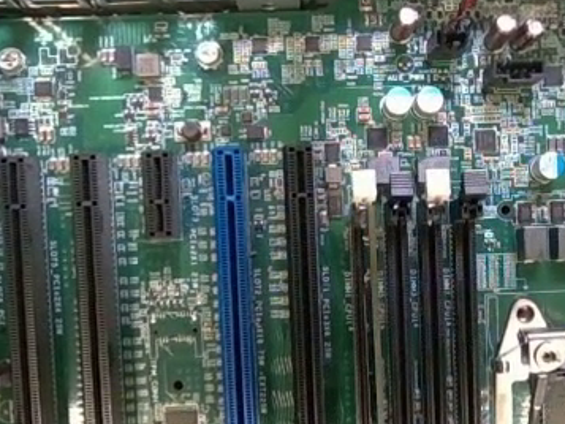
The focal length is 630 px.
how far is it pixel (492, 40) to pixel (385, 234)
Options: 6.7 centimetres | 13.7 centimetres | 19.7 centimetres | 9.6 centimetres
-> 6.7 centimetres
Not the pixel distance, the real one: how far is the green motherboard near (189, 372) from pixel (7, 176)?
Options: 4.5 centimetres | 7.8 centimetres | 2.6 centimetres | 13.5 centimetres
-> 7.8 centimetres
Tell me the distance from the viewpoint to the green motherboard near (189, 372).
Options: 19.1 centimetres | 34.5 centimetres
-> 19.1 centimetres
